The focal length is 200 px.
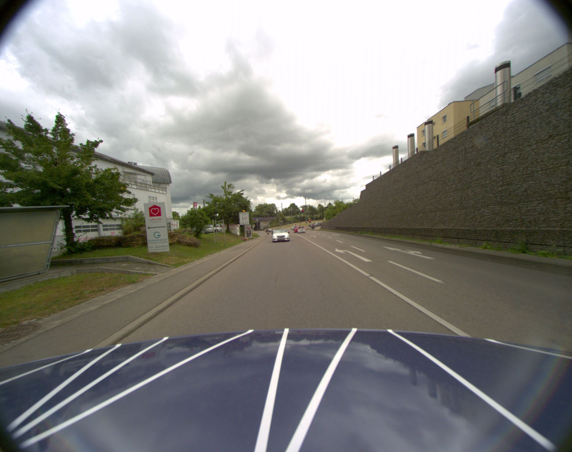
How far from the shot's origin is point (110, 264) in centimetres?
823

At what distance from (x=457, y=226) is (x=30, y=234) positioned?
17.5 meters

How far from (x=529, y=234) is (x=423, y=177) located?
7708 millimetres

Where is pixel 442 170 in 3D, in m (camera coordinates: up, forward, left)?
(3.31, 11.62, -8.98)

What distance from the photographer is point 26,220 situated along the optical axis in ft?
21.1

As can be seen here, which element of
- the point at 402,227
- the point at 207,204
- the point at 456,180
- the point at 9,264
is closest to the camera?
the point at 9,264

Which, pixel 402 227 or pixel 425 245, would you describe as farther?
pixel 402 227

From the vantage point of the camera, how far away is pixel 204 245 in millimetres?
15907

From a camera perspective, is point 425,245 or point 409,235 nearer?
point 425,245

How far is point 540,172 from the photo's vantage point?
265 inches

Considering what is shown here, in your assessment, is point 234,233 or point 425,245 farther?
point 234,233

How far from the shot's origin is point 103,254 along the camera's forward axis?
9.82 meters

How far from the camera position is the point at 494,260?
7089mm

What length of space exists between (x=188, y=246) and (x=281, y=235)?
10.1m

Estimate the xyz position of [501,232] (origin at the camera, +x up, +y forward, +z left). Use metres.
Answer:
(-0.19, 7.85, -8.37)

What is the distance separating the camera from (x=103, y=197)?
10.9m

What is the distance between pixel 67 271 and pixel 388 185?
22176mm

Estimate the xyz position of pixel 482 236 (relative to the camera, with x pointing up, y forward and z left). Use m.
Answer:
(-0.37, 8.57, -8.31)

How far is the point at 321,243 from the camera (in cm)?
1924

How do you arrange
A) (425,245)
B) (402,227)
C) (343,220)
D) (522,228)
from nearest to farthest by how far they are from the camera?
(522,228), (425,245), (402,227), (343,220)

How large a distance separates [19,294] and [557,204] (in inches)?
628

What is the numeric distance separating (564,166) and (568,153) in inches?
14.6

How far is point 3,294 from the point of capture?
215 inches
